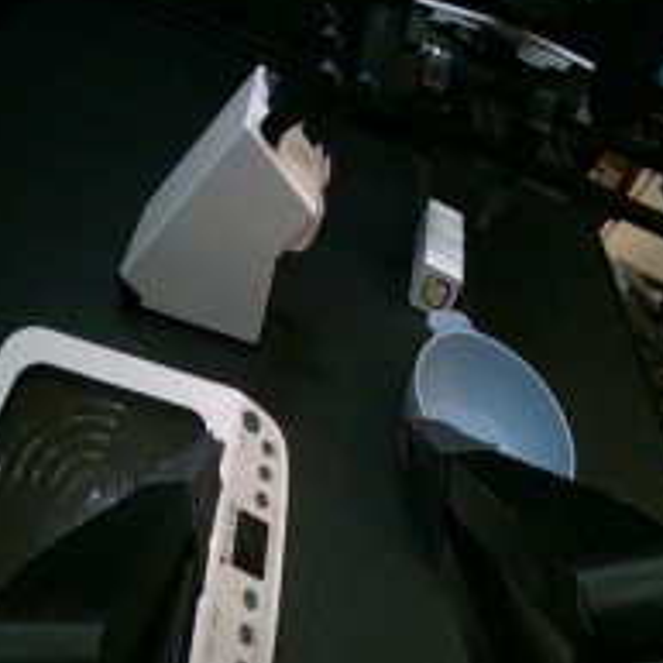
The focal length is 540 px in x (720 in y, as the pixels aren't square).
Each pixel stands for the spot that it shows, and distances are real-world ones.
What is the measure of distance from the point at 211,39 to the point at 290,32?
11.9 cm

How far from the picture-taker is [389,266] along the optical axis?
57.5 cm

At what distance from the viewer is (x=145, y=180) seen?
1.731 ft

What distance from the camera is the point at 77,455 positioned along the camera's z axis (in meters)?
0.281

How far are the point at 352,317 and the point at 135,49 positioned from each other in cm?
38.7

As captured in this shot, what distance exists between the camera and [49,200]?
0.472m

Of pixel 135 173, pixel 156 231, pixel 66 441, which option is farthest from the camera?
pixel 135 173

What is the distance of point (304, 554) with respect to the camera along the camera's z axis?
359mm

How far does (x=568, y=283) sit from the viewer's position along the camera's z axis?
662 mm

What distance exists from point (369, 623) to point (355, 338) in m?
0.205

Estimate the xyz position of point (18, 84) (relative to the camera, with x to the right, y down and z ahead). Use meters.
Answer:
(-0.326, -0.194, 0.550)

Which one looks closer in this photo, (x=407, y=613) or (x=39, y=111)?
(x=407, y=613)

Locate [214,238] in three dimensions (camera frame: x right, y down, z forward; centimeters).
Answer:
(-8.6, -5.1, 39.3)

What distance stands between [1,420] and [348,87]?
24.6 centimetres

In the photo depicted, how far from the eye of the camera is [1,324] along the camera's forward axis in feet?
1.273

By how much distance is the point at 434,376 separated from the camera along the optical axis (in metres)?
0.458

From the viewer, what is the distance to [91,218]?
1.564ft

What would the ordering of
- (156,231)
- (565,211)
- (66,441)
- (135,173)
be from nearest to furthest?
1. (66,441)
2. (156,231)
3. (135,173)
4. (565,211)

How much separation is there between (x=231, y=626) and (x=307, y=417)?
168 mm

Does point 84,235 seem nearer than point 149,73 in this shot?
Yes

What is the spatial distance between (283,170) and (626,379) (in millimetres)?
429

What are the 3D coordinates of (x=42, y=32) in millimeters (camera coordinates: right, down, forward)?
(-335, -260, 615)

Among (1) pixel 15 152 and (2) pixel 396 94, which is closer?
(2) pixel 396 94
